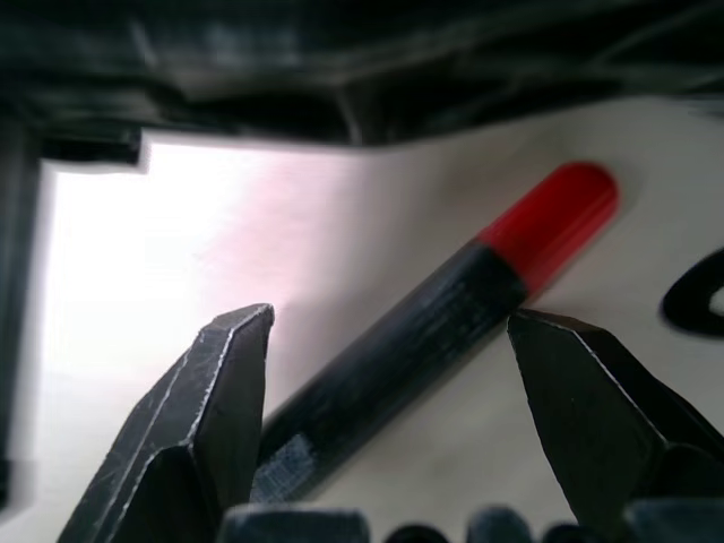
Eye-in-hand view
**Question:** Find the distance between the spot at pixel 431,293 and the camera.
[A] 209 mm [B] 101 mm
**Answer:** B

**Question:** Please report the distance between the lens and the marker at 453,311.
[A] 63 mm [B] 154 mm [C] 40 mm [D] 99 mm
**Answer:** D

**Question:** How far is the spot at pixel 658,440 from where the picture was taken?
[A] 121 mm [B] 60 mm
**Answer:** B

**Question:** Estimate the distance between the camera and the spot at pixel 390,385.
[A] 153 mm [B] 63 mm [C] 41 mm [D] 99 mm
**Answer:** D

